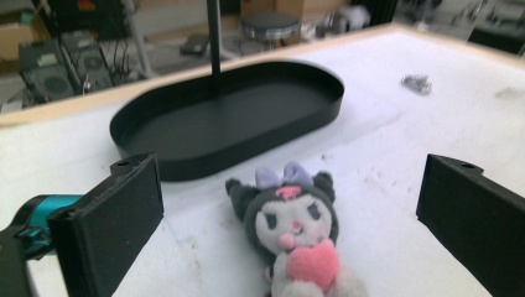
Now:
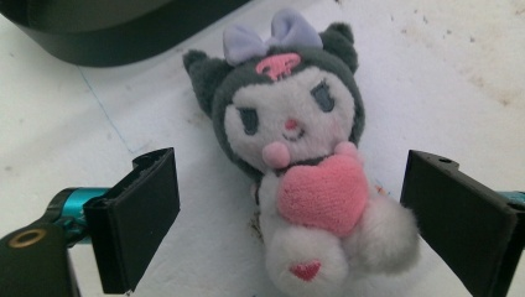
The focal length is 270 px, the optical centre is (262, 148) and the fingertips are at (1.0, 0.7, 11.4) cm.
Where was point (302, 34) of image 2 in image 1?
[302, 176]
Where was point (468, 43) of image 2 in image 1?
[407, 192]
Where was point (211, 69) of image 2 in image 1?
[245, 191]
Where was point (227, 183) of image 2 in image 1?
[246, 270]
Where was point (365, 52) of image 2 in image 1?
[341, 191]
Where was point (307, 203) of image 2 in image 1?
[305, 265]
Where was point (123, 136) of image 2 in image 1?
[173, 230]
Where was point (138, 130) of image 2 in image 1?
[184, 227]
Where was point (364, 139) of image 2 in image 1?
[339, 242]
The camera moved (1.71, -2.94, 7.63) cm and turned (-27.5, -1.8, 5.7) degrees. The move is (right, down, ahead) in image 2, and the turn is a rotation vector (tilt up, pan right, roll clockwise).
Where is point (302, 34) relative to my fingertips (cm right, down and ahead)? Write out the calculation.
Same point in image 1: (302, 176)
Lens distortion: small
With the camera's turn undone = (302, 176) rotated by (27.5, 1.8, -5.7) degrees = (310, 36)
Parallax in x = 310 − 302 = 8 px, too small to triangulate
Depth by eye ≈ 12.1 cm
Right of the camera = (x − centre x) × depth ÷ focal length = (302 − 262) × 12.1 ÷ 270 = 1.8 cm
Down from the camera = (y − centre y) × depth ÷ focal length = (34 − 148) × 12.1 ÷ 270 = -5.1 cm
Offset = (right, down, depth) − fingertips = (1.8, -5.1, 12.1) − (1.0, 0.7, 11.4) = (0.8, -5.8, 0.7) cm
If I closed now, would that point be between the fingertips? no
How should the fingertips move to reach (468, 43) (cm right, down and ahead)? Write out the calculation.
Same point in image 1: (407, 192)
Lens distortion: small
With the camera's turn undone = (407, 192) rotated by (27.5, 1.8, -5.7) degrees = (423, 42)
Parallax in x = 423 − 468 = -45 px
Pixels from centre = 423 − 262 = 161 px
Depth = (focal length × move right − pixels from centre × move ahead) ÷ parallax = (270 × 1.71 − 161 × 7.63) ÷ (-45) = (461.7 − 1228.43) ÷ (-45) = -766.73 ÷ (-45) = 17.0 cm
Right of the camera ≈ 13.1 cm
Down from the camera ≈ -6.7 cm
Offset = (right, down, depth) − fingertips = (13.1, -6.7, 17.0) − (1.0, 0.7, 11.4) = (12.1, -7.4, 5.6) cm
If I closed now, would that point be between the fingertips? no
